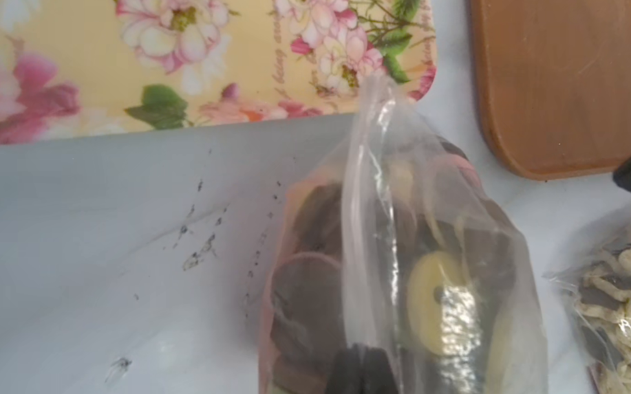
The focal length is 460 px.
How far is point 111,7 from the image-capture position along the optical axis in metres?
0.146

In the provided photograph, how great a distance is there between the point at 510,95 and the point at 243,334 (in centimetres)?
17.1

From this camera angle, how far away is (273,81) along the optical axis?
17.3 cm

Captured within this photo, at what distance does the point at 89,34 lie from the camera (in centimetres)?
14.4

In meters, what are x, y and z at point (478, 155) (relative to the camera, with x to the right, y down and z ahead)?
(0.083, -0.020, 0.227)

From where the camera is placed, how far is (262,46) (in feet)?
0.557

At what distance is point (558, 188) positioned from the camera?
0.844ft

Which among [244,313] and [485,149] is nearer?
[244,313]

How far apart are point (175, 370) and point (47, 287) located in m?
0.045

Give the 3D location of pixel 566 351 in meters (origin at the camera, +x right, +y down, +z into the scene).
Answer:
(0.140, 0.079, 0.260)

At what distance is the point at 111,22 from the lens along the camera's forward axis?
14.7cm

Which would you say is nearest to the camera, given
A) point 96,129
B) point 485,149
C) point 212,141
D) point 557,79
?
point 96,129

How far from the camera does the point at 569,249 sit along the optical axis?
262 millimetres

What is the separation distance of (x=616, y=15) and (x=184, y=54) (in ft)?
0.954

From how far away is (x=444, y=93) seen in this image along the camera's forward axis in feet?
0.709

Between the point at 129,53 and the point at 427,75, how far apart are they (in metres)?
0.116

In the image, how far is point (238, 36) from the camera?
0.165 metres

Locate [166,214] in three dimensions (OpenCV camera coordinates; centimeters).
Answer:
(-4.8, 0.4, 16.0)

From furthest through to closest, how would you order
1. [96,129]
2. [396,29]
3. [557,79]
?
[557,79]
[396,29]
[96,129]

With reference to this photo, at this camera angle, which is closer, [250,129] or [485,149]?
[250,129]

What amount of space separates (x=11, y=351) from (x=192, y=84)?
3.38 inches

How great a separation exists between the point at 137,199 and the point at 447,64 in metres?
0.148

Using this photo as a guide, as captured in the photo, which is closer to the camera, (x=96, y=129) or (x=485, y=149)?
(x=96, y=129)
